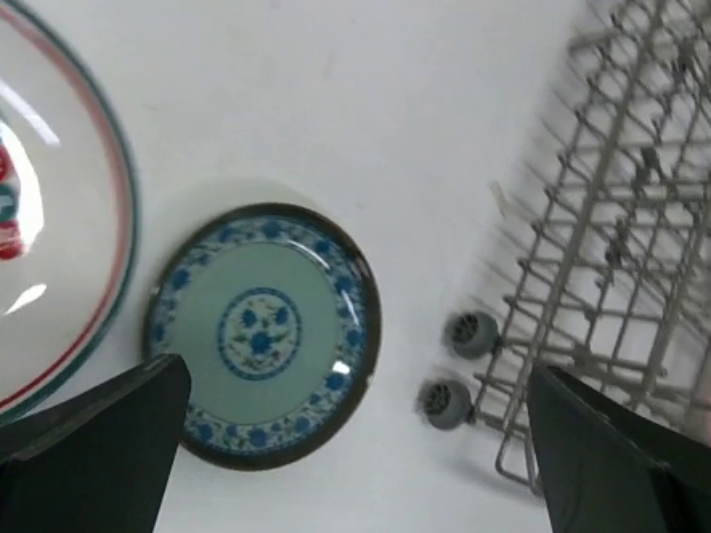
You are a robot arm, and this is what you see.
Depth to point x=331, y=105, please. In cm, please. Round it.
I'd say 39 cm.

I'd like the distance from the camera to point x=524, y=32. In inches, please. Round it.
19 in from the camera.

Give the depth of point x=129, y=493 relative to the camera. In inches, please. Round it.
5 in or so.

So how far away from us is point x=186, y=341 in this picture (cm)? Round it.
Roughly 34 cm from the viewpoint.

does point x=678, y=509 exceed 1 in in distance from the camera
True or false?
true

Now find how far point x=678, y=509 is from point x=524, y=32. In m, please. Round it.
I get 0.47 m.

